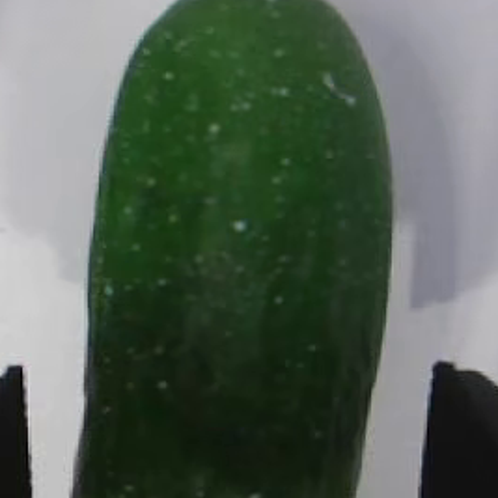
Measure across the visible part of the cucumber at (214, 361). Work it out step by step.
Real span ≈ 4.0 cm
Endpoints: (89, 344), (373, 384)
Span in pixels = √((373 − 89)² + (384 − 344)²) = 287 px
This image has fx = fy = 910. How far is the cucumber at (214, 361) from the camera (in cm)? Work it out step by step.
Depth = focal length × real span ÷ span in pixels = 910 × 4.0 ÷ 287 = 12.7 cm
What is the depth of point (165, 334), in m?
0.121
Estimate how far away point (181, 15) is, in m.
0.131
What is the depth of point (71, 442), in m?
0.161
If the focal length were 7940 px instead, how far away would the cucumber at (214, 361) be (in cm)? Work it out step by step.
Depth = focal length × real span ÷ span in pixels = 7940 × 4.0 ÷ 287 = 110.7 cm
